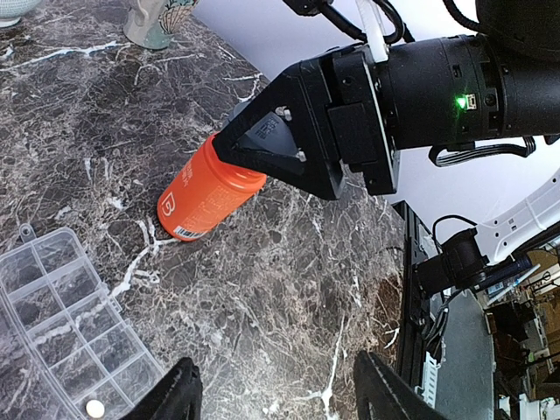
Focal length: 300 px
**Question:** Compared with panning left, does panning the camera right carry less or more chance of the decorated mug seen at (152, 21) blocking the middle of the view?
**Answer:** less

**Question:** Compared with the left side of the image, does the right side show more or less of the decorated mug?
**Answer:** less

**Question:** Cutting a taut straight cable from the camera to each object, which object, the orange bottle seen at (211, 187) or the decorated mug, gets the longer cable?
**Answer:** the decorated mug

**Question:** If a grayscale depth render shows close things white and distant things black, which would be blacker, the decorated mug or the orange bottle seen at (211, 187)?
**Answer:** the decorated mug

